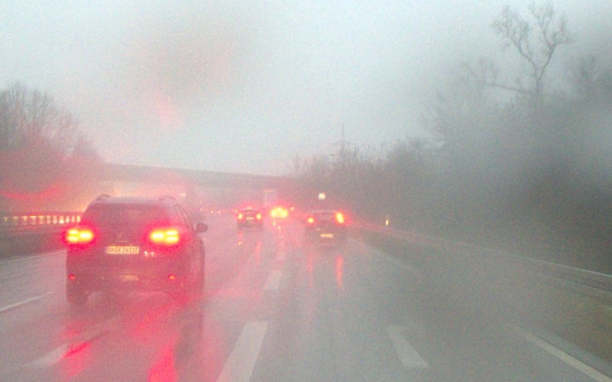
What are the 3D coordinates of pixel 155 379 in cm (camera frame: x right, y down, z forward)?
(-210, 251, 1520)

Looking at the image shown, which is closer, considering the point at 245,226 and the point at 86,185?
the point at 86,185

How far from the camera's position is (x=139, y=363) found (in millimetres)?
15249

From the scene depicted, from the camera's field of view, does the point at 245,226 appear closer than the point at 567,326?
No

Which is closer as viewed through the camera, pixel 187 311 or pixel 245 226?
pixel 187 311

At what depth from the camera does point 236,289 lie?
15665 mm

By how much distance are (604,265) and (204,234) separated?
2573 centimetres

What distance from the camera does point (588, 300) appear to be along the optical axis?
65.8 ft

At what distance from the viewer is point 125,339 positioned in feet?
50.0

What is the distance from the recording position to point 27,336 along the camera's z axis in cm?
1525

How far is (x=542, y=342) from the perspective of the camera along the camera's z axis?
1283cm

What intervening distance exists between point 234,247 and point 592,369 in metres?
6.25

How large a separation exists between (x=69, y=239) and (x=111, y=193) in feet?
2.72

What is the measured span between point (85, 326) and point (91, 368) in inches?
22.8

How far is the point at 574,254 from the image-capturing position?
41.3 metres

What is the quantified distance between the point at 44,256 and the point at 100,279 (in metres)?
0.81

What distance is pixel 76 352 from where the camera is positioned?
49.5 ft

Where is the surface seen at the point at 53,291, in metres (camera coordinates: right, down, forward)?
(-3.51, 1.34, 15.32)

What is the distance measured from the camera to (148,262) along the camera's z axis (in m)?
15.3

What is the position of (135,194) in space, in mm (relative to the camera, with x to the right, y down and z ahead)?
(-2388, 44, 15327)

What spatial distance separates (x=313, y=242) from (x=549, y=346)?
29.4m
